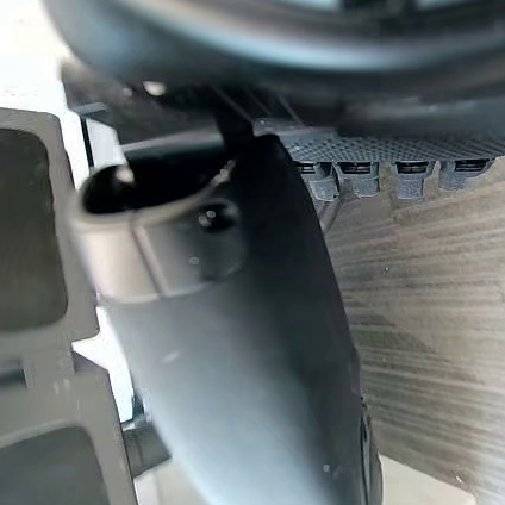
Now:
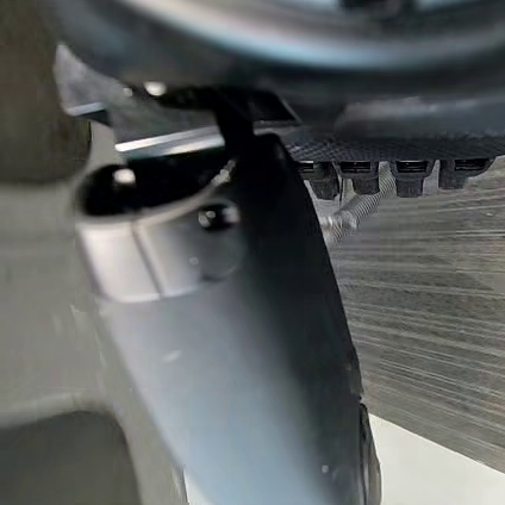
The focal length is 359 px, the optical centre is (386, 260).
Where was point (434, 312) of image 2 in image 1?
[361, 342]
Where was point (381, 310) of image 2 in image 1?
hidden
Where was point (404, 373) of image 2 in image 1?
hidden
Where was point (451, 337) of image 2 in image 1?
[375, 362]
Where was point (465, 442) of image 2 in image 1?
[394, 449]
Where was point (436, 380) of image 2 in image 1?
[369, 399]
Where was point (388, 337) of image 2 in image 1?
hidden
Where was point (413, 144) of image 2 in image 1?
on the gripper
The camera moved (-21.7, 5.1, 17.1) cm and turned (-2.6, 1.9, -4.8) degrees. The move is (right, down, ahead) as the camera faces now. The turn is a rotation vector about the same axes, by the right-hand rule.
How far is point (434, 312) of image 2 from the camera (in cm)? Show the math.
In image 1: (361, 342)
Lens distortion: small
Without the rotation = (361, 342) rotated by (2.6, -1.9, 4.8) degrees = (343, 322)
Disparity in x = 343 - 434 = -91 px
Pixels from centre = 343 - 386 = -43 px
Depth = (focal length * move right - pixels from centre * move ahead) / disparity = (359 * (-21.7) - (-43) * 17.1) / (-91) = (-7790.3 - (-735.3)) / (-91) = -7055 / (-91) = 77.5 cm
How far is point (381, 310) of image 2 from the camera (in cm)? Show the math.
In image 1: hidden, so can't triangulate
Depth ~ 88.0 cm
